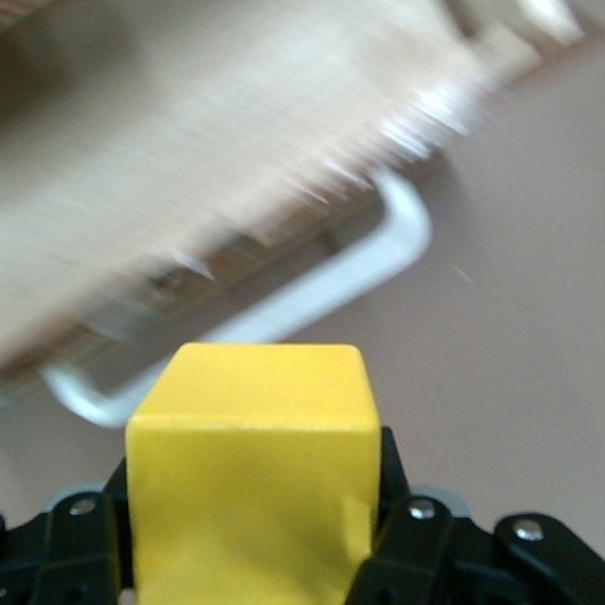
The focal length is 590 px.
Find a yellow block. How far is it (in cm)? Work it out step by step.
Location: (254, 439)
Edges: (128, 474), (377, 474)
Size in the image = 377 - 128 = 249 px
True size ≈ 5.5 cm
Depth = focal length × true size / size in the image = 590 × 5.5 / 249 = 13.0 cm
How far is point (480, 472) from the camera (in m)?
0.388
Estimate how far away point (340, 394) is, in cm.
14.7
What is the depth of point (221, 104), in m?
0.272
